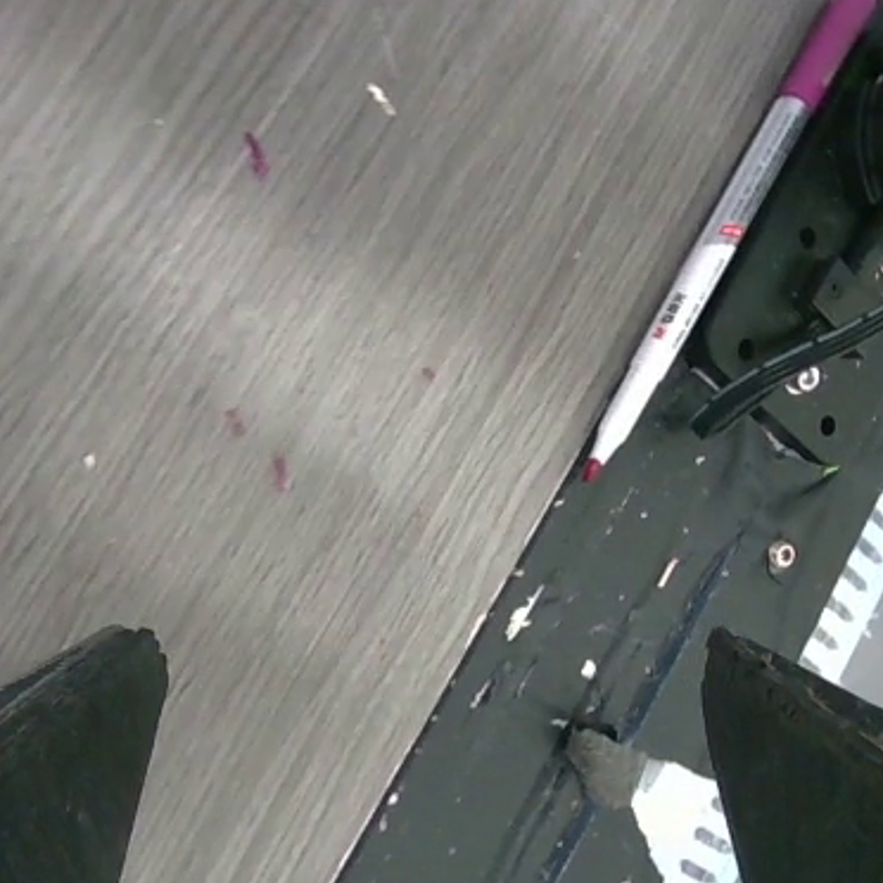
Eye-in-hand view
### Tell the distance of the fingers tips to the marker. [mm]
Around 249 mm, I'd say.

